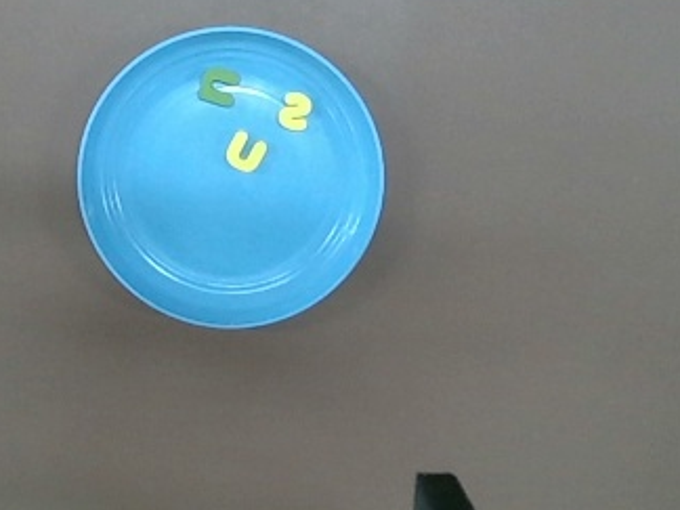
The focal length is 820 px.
distance left right from fingers to the blue plate at (229,158)? (in metres) Right: 0.010 m.
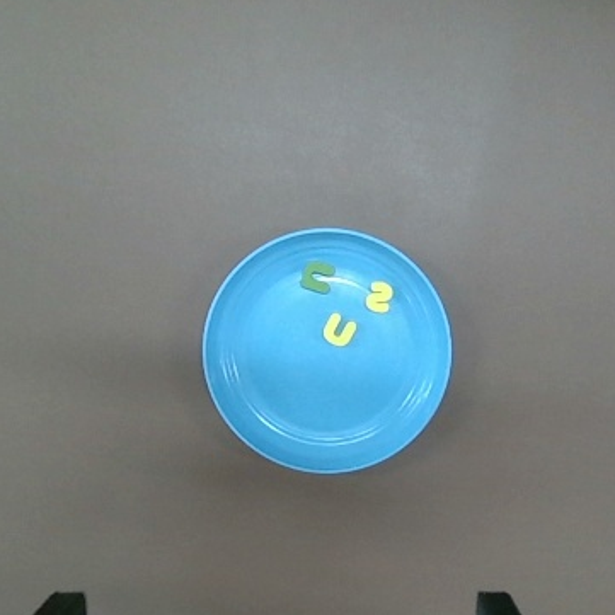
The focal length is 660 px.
distance left right from fingers to the blue plate at (326,336)? (in metres) Right: 0.010 m.
